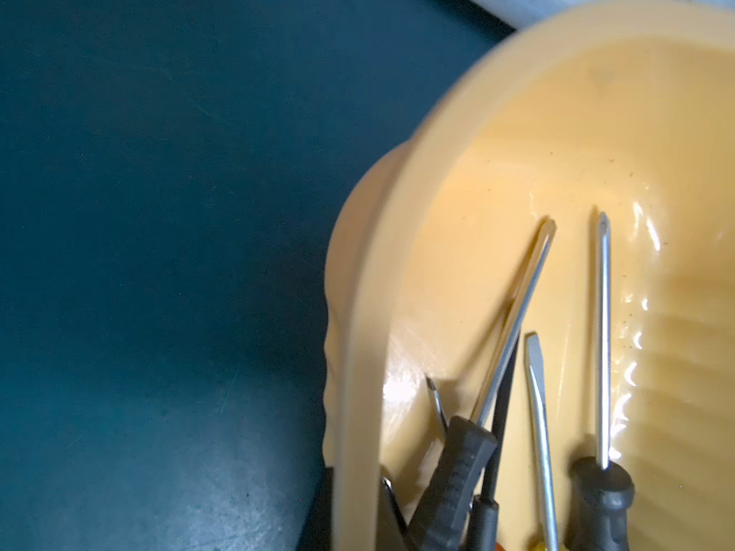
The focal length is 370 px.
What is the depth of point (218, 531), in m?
0.138
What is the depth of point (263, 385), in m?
0.144
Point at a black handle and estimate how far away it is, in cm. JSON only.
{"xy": [432, 534], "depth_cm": 10.3}
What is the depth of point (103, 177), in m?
0.130
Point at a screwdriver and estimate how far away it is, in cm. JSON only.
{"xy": [603, 487], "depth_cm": 13.3}
